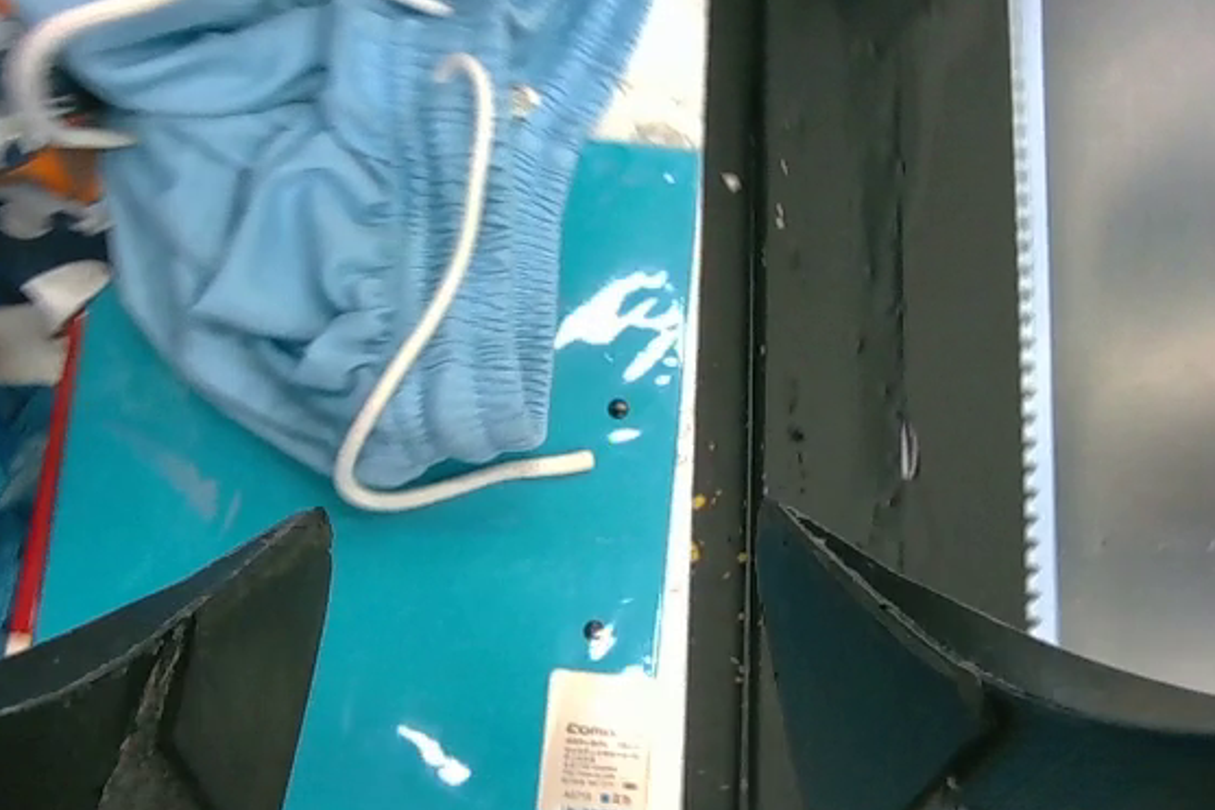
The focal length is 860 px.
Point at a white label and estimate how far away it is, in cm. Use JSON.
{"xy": [594, 773], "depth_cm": 32.4}
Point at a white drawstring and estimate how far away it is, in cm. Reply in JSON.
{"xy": [27, 70], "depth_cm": 25.9}
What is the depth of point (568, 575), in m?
0.331
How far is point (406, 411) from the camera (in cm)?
28.2
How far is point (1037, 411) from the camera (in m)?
0.370
